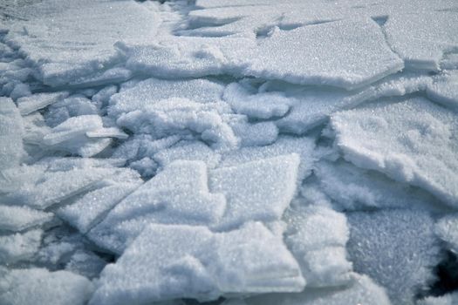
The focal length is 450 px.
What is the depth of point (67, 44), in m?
1.860
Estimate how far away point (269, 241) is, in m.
0.962
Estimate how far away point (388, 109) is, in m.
1.270
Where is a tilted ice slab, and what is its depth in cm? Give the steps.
Location: (201, 198)
Opposite edges: (90, 231), (296, 177)
Size in the image = √((296 − 90)² + (231 − 177)²) = 213 px
Real size ≈ 51.2 cm
Distance from the camera = focal length × real size ÷ size in the image = 450 × 51.2 ÷ 213 = 108.2 cm
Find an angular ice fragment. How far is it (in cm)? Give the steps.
Location: (326, 55)
Opposite edges: (251, 60), (394, 53)
Size in the image = √((394 − 251)² + (60 − 53)²) = 143 px
Real size ≈ 45.7 cm
Distance from the camera = focal length × real size ÷ size in the image = 450 × 45.7 ÷ 143 = 143.8 cm
